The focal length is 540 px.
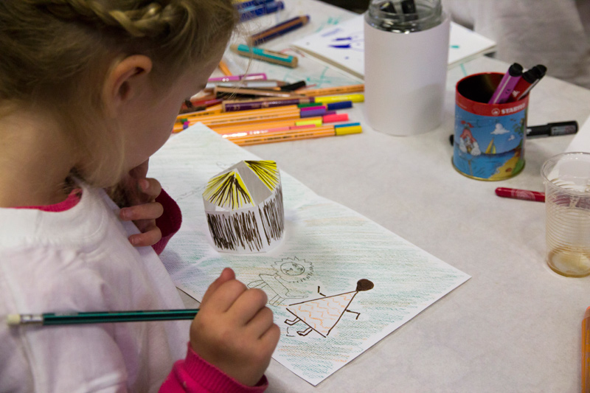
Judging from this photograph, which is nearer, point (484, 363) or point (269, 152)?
point (484, 363)

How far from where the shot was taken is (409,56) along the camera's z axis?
742 mm

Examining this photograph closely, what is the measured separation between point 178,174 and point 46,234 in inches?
14.8

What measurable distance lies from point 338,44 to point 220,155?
1.25 ft

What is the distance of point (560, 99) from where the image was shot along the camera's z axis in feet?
2.77

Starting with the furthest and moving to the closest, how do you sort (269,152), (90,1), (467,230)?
(269,152) → (467,230) → (90,1)

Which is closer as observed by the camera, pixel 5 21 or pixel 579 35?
pixel 5 21

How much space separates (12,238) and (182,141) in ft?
1.53

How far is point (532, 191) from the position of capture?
67cm

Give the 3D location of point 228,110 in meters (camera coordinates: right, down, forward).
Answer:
(-0.11, -0.14, 0.88)

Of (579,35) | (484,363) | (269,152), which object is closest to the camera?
(484,363)

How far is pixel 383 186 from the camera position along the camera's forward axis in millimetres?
718

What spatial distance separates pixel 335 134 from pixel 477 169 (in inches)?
9.0

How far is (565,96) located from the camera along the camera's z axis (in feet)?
2.79

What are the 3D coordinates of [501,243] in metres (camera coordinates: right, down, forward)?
(0.23, 0.05, 0.61)

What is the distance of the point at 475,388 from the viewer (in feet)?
1.51

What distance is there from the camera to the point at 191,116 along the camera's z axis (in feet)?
2.90

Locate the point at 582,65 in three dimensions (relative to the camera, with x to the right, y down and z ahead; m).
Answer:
(0.60, -0.27, 1.12)

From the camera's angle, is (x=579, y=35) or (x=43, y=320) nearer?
(x=43, y=320)

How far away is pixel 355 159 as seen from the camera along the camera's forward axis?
78 centimetres

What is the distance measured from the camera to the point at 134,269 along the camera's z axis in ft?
1.61

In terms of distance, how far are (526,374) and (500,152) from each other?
1.00 ft

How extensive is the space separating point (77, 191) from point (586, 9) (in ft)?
3.40
